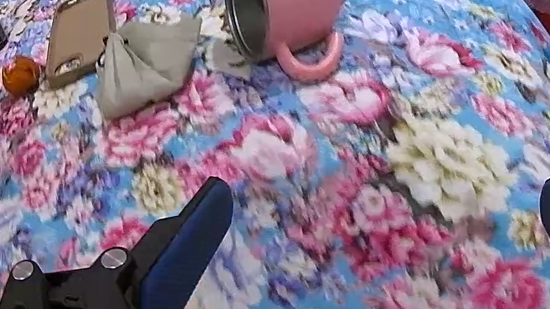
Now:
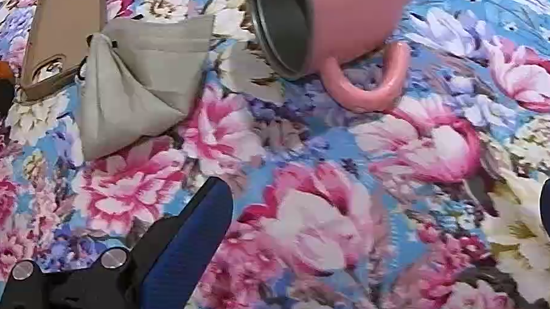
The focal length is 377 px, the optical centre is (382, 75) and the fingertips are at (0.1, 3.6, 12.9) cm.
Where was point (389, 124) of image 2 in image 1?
[325, 88]
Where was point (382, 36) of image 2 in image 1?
[322, 29]
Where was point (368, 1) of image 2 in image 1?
[308, 2]
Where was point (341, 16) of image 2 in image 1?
[288, 13]
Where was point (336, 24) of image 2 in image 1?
[284, 19]
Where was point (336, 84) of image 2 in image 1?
[287, 62]
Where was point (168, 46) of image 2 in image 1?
[165, 39]
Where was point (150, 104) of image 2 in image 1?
[154, 78]
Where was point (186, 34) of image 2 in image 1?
[179, 31]
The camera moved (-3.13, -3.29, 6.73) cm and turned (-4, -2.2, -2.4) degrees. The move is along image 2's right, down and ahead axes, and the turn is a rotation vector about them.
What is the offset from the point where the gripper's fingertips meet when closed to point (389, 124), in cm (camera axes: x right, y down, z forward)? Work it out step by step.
Match in image 1: (325, 88)
Lens distortion: small
With the camera's turn undone = (325, 88) rotated by (4, 2.2, 2.4) degrees = (340, 60)
Parallax in y = 60 − 124 = -64 px
Pixels from centre = 60 − 75 = -15 px
Depth = (focal length × move down − pixels from centre × move ahead) ÷ parallax = (377 × (-3.29) − (-15) × 6.73) ÷ (-64) = (-1240.33 − (-100.95)) ÷ (-64) = -1139.38 ÷ (-64) = 17.8 cm
Right of the camera = (x − centre x) × depth ÷ focal length = (389 − 382) × 17.8 ÷ 377 = 0.3 cm
Down from the camera = (y − centre y) × depth ÷ focal length = (124 − 75) × 17.8 ÷ 377 = 2.3 cm
Offset = (right, down, depth) − fingertips = (0.3, 2.3, 17.8) − (0.1, 3.6, 12.9) = (0.2, -1.3, 4.9) cm
Would closing now pinch that exact spot? no
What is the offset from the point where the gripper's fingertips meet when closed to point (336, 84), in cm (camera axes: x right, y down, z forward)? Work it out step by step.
Match in image 1: (287, 62)
Lens distortion: small
With the camera's turn undone = (287, 62) rotated by (4, 2.2, 2.4) degrees = (303, 32)
Parallax in y = 32 − 84 = -52 px
Pixels from centre = 32 − 75 = -43 px
Depth = (focal length × move down − pixels from centre × move ahead) ÷ parallax = (377 × (-3.29) − (-43) × 6.73) ÷ (-52) = (-1240.33 − (-289.39)) ÷ (-52) = -950.94 ÷ (-52) = 18.3 cm
Right of the camera = (x − centre x) × depth ÷ focal length = (336 − 382) × 18.3 ÷ 377 = -2.2 cm
Down from the camera = (y − centre y) × depth ÷ focal length = (84 − 75) × 18.3 ÷ 377 = 0.4 cm
Offset = (right, down, depth) − fingertips = (-2.2, 0.4, 18.3) − (0.1, 3.6, 12.9) = (-2.3, -3.2, 5.4) cm
Would closing now pinch that exact spot? no
